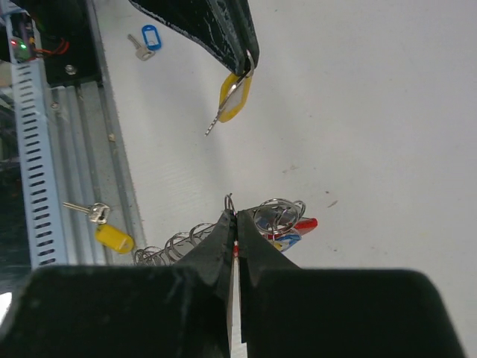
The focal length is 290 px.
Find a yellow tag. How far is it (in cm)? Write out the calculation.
Position in the image: (109, 236)
Endpoints: (97, 229), (132, 248)
Size in pixels = √((132 - 97)² + (248 - 229)²) = 40 px
True size ≈ 4.7 cm
Depth = focal length × true size / size in pixels = 290 × 4.7 / 40 = 34.1 cm
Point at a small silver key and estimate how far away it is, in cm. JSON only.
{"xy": [144, 54], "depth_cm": 41.7}
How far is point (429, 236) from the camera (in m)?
0.363
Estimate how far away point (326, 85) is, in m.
0.422
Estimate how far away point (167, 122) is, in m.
0.388
